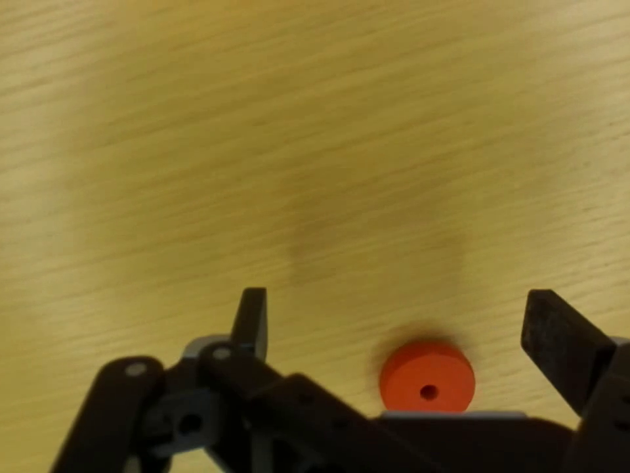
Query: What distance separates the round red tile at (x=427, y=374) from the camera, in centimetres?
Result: 18.7cm
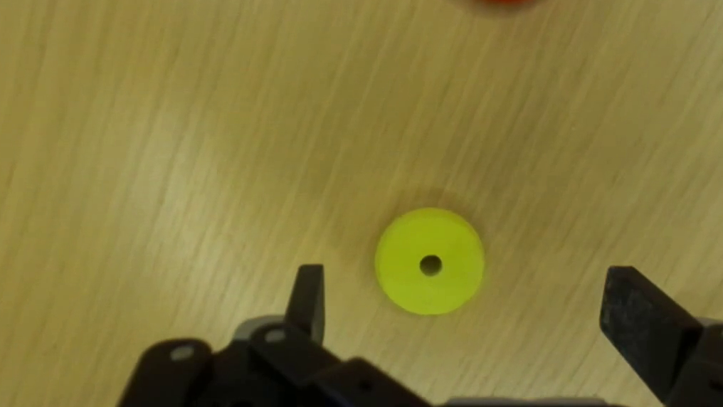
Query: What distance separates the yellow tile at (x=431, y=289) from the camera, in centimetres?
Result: 17.4cm
